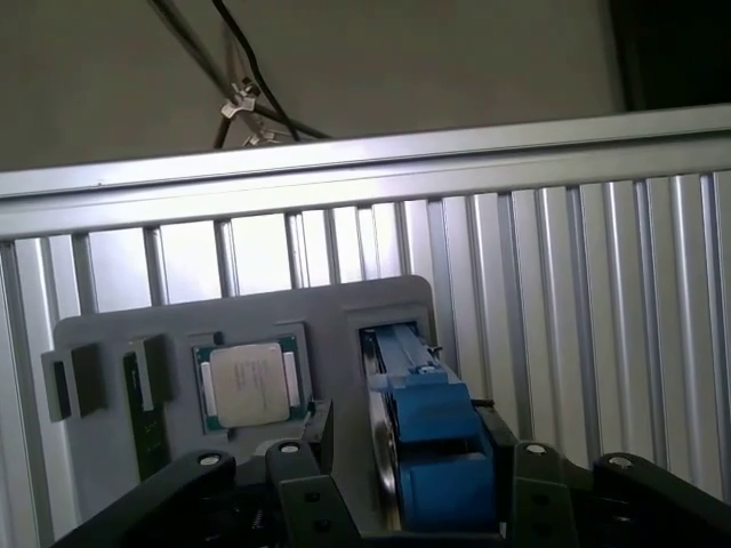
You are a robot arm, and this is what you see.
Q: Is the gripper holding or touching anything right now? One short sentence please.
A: The jaws are close to the parts on the grey plate, but I can't tell from this view whether they're gripping or touching any of them.
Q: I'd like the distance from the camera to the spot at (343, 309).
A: 25 cm
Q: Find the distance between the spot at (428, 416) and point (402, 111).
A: 102 cm
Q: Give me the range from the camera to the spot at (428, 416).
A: 12 cm
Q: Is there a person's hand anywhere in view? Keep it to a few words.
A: No, no hand visible.
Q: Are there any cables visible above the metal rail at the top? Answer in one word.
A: Yes
